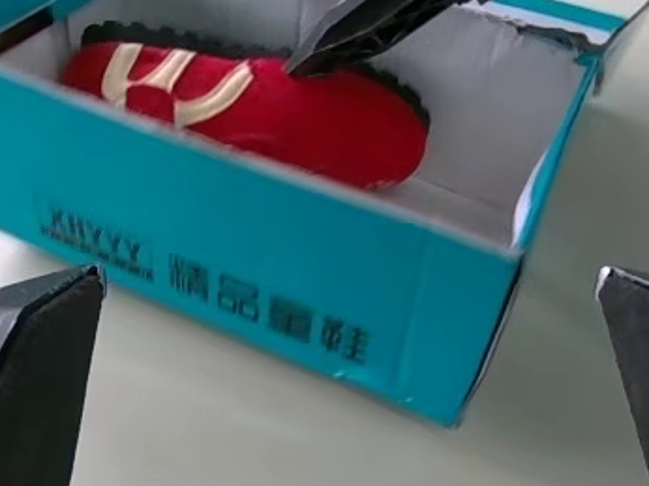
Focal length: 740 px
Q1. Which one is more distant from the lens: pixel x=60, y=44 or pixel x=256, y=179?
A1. Pixel x=60, y=44, by depth.

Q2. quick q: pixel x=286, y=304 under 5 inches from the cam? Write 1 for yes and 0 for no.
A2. 0

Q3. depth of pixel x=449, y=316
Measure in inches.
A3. Around 8.6 inches.

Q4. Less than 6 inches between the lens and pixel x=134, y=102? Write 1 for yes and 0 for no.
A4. 0

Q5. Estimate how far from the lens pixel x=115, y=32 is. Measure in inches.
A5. The depth is 12.6 inches.

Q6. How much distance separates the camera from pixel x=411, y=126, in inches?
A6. Roughly 12.0 inches from the viewpoint.

